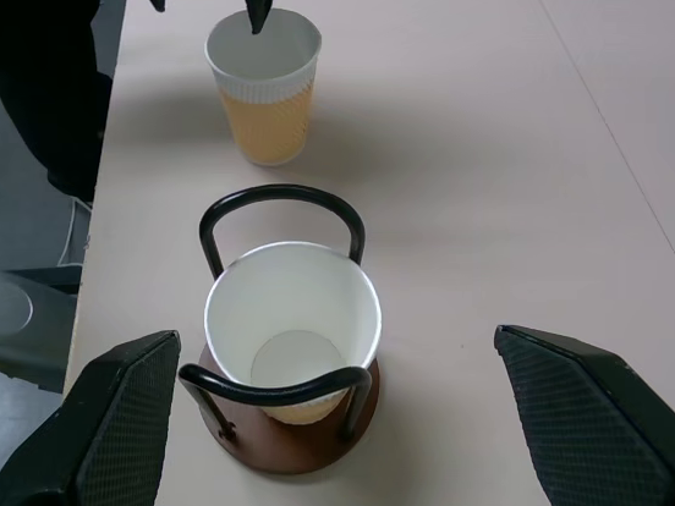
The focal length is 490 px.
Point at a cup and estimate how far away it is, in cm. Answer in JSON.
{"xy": [280, 60], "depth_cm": 33.7}
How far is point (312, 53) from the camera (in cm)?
31.4
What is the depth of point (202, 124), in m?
0.375
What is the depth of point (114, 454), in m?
0.068
